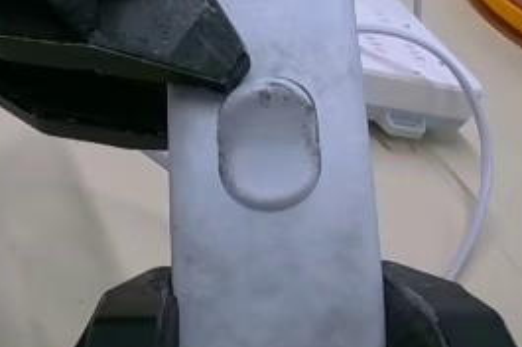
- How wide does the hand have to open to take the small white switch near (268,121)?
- 1.2 centimetres
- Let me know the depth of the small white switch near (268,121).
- 9.3 centimetres
